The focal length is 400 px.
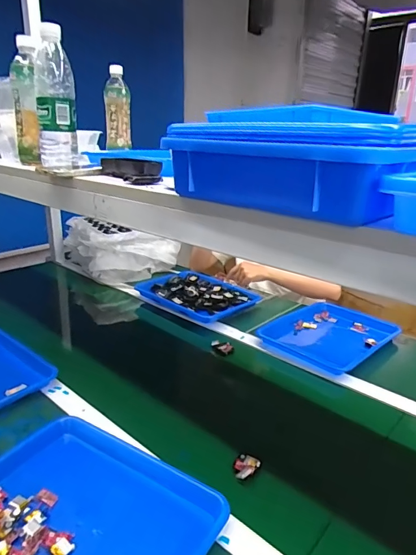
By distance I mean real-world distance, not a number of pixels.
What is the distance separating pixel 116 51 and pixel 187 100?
0.615 metres

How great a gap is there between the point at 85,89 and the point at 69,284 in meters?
0.822

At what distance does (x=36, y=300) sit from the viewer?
150.8 centimetres

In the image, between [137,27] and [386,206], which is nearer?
[386,206]

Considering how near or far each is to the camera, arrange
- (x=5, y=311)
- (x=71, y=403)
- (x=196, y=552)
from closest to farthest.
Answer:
(x=196, y=552) < (x=71, y=403) < (x=5, y=311)

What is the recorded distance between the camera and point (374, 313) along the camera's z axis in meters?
2.301

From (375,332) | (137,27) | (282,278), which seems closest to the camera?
(375,332)

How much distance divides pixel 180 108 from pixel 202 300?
63.41 inches

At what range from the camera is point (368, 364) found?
969 millimetres

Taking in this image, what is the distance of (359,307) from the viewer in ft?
7.543

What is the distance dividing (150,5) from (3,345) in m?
1.773

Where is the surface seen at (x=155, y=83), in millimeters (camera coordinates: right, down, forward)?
(-272, -1007, 2077)

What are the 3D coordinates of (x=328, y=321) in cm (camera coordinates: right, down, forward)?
(32.1, 11.8, 106.0)

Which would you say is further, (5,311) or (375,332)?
(5,311)

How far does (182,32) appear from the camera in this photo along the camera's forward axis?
7.014 feet

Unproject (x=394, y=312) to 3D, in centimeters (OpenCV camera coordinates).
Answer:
(107.0, 20.0, 229.4)

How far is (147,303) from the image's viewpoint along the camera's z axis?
114.5cm

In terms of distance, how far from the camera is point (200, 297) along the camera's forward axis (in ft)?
3.610

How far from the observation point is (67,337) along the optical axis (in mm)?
1584

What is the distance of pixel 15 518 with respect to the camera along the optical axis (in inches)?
19.89

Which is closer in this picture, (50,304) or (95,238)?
(95,238)

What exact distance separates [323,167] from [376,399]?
598 mm

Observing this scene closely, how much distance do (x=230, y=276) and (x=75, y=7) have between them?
118.6 centimetres
